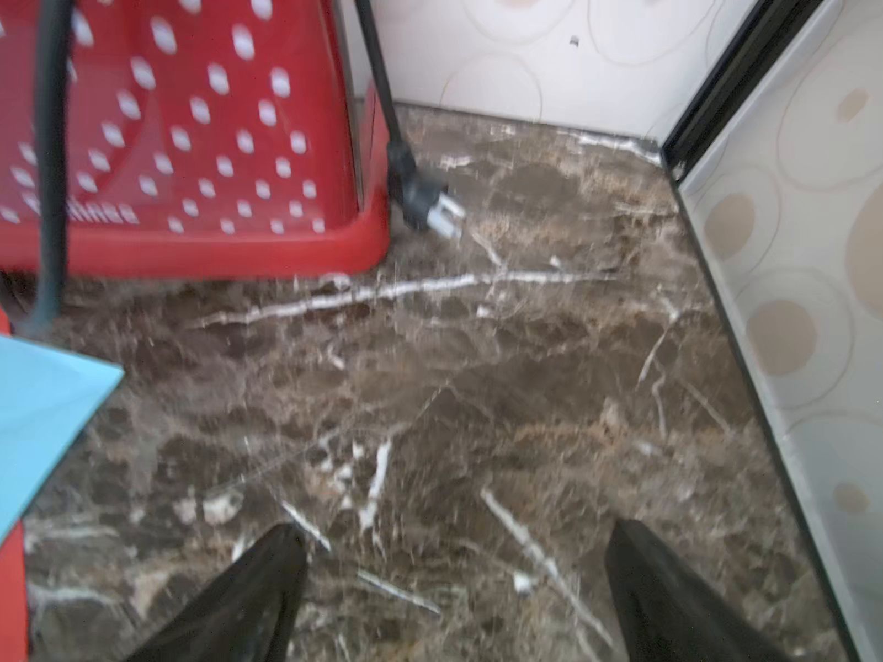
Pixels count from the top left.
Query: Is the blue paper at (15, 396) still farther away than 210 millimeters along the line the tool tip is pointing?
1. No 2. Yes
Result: 1
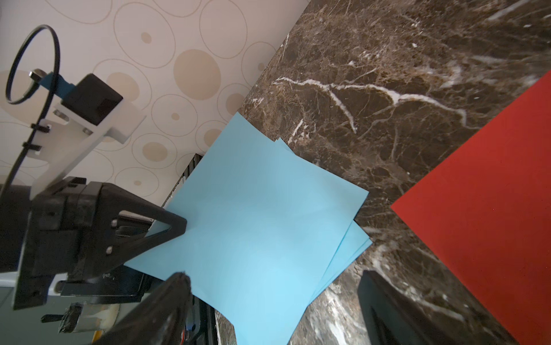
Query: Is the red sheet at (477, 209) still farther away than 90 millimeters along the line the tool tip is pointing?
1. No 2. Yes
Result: 1
